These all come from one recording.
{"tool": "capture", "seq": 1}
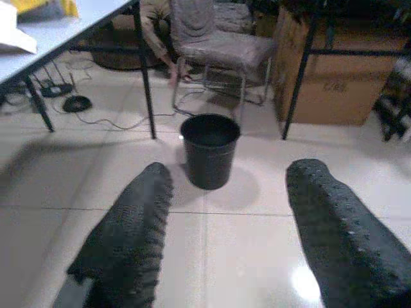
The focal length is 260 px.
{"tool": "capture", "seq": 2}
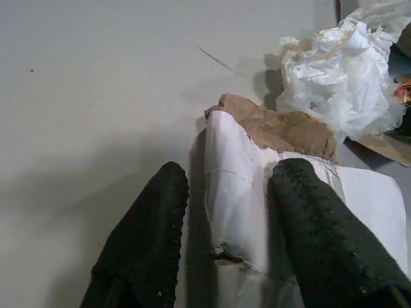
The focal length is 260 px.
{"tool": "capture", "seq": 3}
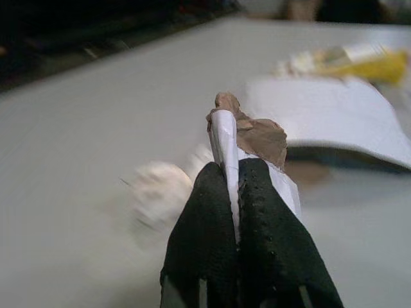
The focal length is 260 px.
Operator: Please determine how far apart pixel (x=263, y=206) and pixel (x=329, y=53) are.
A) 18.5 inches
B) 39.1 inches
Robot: A
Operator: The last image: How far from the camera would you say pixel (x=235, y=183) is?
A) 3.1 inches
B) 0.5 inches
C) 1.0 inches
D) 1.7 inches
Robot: A
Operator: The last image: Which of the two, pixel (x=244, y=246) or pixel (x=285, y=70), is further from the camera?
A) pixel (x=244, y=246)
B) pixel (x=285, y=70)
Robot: B
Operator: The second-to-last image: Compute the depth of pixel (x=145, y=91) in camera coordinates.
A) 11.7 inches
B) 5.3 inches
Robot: B
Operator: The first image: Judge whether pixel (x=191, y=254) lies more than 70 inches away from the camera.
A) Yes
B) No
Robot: B
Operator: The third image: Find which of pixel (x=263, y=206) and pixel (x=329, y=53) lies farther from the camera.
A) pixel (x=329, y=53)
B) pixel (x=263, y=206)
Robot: A
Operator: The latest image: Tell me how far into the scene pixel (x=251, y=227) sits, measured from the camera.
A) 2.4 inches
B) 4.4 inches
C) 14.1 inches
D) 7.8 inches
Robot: A
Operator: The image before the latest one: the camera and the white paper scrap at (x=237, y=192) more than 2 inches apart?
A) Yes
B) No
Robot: A
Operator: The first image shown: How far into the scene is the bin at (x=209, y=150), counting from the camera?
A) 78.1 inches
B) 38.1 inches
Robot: B
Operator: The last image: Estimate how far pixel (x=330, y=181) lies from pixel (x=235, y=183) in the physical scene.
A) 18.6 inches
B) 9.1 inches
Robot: B
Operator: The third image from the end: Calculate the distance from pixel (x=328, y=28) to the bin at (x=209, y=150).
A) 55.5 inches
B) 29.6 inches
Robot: B
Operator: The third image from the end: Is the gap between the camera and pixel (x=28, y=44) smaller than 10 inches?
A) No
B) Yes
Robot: A
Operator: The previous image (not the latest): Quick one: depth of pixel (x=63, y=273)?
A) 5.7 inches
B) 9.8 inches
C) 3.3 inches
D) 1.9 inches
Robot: C
